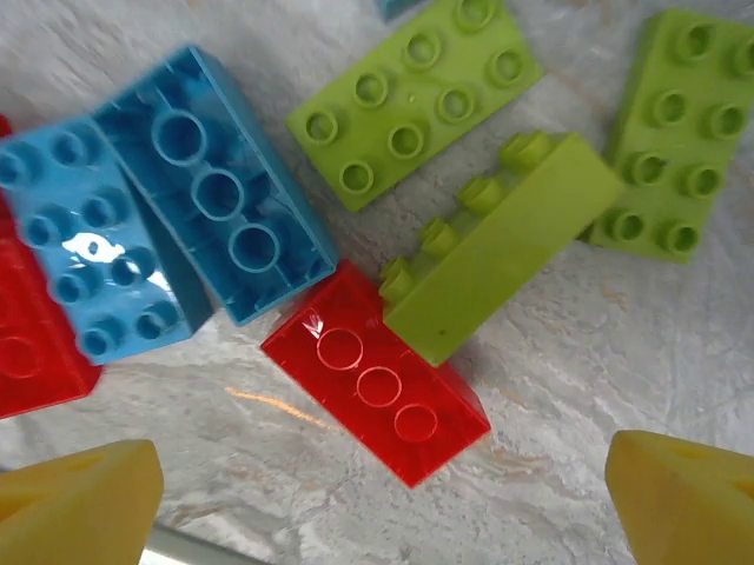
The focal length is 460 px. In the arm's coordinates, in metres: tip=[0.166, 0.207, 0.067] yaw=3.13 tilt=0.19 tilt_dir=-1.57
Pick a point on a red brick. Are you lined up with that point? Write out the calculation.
Red brick: at (375, 386)
Spot straight below the gripper: (382, 376)
Gap right in the image ≈ -0.002 m
Gap up in the image ≈ -0.003 m
Image right, in the arm's axes = (cos(yaw), sin(yaw)) = (cos(3.13), sin(3.13)) = (-1.000, 0.012)
Image up, in the arm's axes = (-sin(yaw), cos(yaw)) = (-0.012, -1.000)
Move = gap right * image right + gap up * image up = -0.002 * (-1.000, 0.012) + (-0.003) * (-0.012, -1.000) = (0.002, 0.003) m
Target = tip + move = (0.166, 0.207) + (0.002, 0.003) = (0.168, 0.210) m
Distance to move = sqrt(0.002^2 + 0.003^2) = 0.004 m
Lined up (within 0.02 m)? 0.004 < 0.02, so yes
